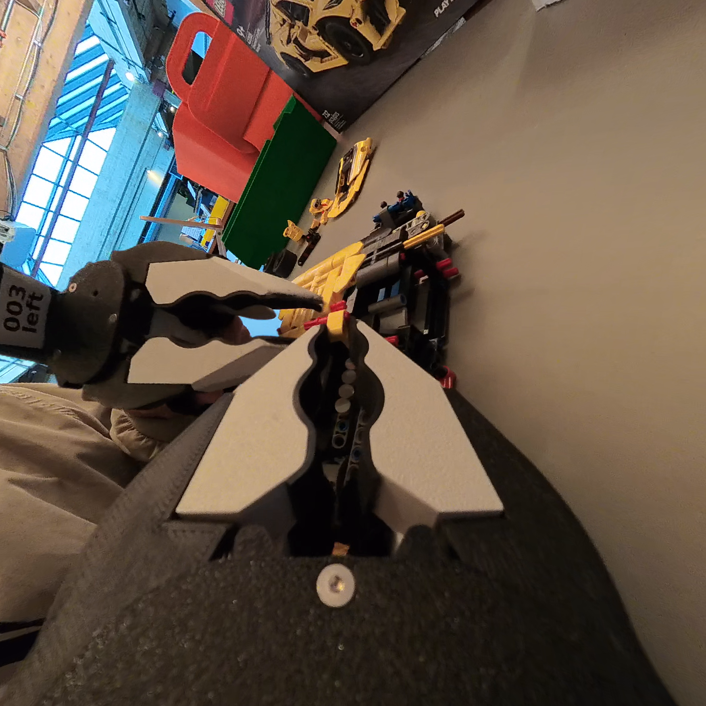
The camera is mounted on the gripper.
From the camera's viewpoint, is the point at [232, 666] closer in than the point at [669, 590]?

Yep.

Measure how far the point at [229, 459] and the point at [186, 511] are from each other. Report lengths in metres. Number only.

0.014

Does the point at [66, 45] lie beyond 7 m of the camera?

Nope.

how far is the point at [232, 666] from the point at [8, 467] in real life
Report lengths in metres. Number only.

0.385

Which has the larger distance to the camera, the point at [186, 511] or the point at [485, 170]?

point at [485, 170]

